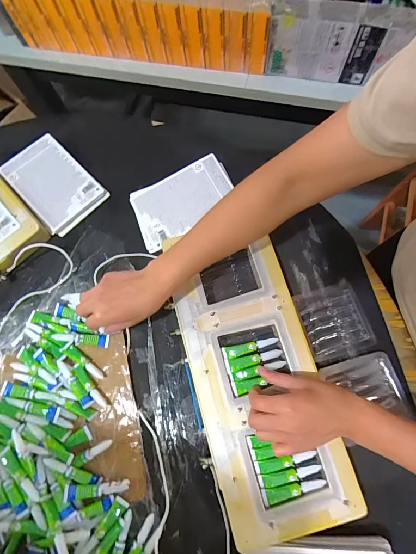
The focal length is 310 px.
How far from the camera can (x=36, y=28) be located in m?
0.616

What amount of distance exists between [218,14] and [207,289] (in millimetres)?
441

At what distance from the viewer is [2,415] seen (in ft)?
1.426

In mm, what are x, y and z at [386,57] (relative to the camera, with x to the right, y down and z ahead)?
(304, -374, 525)

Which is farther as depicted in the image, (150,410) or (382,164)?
(150,410)

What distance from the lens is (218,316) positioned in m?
0.454

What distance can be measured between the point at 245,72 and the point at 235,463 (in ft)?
2.212

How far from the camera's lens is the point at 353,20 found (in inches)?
19.26

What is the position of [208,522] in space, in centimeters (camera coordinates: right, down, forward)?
(0.0, 33.0, 41.5)

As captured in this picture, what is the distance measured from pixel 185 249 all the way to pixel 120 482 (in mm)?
330

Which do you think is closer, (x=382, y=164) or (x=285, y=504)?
(x=382, y=164)

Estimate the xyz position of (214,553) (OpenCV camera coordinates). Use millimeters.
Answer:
(8, 360, 401)

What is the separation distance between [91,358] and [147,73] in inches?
22.17

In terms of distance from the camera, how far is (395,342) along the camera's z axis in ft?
1.576

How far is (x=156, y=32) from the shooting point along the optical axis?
56.4 centimetres

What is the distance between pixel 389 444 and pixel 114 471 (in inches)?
13.87

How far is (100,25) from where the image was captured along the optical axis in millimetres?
578

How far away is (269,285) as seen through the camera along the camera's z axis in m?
0.465

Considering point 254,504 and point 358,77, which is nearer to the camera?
point 254,504

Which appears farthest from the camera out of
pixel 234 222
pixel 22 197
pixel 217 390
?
pixel 22 197

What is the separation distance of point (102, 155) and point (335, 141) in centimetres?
47.6

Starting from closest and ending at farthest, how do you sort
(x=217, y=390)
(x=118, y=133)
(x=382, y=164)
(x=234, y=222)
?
1. (x=382, y=164)
2. (x=234, y=222)
3. (x=217, y=390)
4. (x=118, y=133)

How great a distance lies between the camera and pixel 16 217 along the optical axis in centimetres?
51.5
